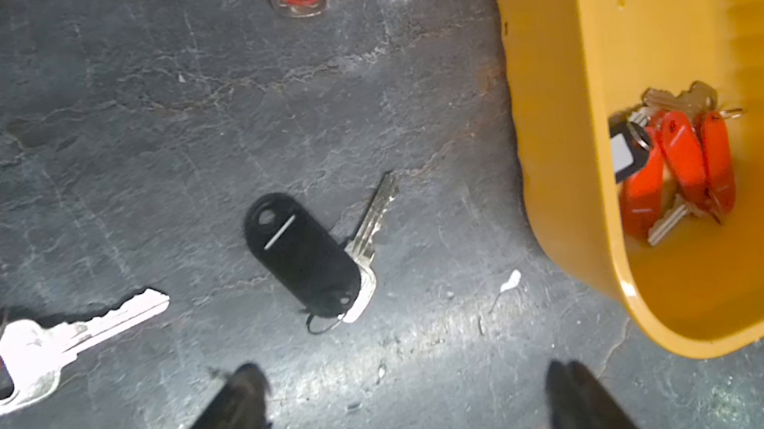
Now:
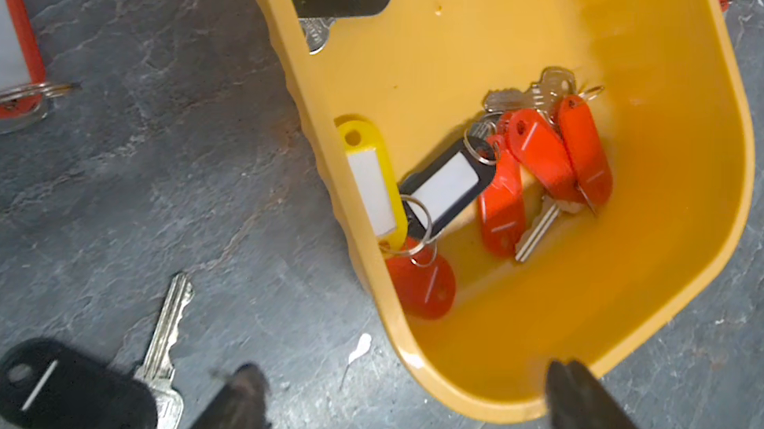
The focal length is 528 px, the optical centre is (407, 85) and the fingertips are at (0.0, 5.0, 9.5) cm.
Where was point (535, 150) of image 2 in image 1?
[680, 149]
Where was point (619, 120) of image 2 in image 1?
[750, 144]
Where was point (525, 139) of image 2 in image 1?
[674, 137]
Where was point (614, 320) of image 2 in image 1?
[725, 316]
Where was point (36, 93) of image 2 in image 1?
out of view
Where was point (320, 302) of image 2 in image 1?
[488, 232]
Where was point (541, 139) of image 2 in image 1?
[686, 141]
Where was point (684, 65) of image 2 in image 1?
out of view
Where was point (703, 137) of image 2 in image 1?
out of view
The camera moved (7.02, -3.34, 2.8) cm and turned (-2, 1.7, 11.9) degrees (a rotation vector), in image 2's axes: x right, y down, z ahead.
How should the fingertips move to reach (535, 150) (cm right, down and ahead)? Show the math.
In image 1: (680, 149)
Lens distortion: small
Corrected for the turn = (680, 149) rotated by (2, -1.7, -11.9) degrees = (665, 75)
Parallax in x = 665 - 535 = 130 px
Pixels from centre = 665 - 407 = 258 px
Depth = (focal length × move right - pixels from centre × move ahead) / parallax = (528 × 7.02 - 258 × 2.8) / 130 = (3706.56 - 722.4) / 130 = 2984.16 / 130 = 23.0 cm
Right of the camera ≈ 5.6 cm
Down from the camera ≈ 2.6 cm
Offset = (right, down, depth) - fingertips = (5.6, 2.6, 23.0) - (0.0, 5.0, 9.5) = (5.6, -2.4, 13.5) cm
Is that point where the fingertips would close? no
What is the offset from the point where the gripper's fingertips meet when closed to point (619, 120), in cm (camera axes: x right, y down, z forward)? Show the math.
In image 1: (750, 144)
Lens distortion: small
Corrected for the turn = (750, 144) rotated by (2, -1.7, -11.9) degrees = (731, 56)
Parallax in x = 731 - 619 = 112 px
Pixels from centre = 731 - 407 = 324 px
Depth = (focal length × move right - pixels from centre × move ahead) / parallax = (528 × 7.02 - 324 × 2.8) / 112 = (3706.56 - 907.2) / 112 = 2799.36 / 112 = 25.0 cm
Right of the camera ≈ 10.1 cm
Down from the camera ≈ 1.5 cm
Offset = (right, down, depth) - fingertips = (10.1, 1.5, 25.0) - (0.0, 5.0, 9.5) = (10.1, -3.5, 15.5) cm
Is that point where the fingertips would close? no
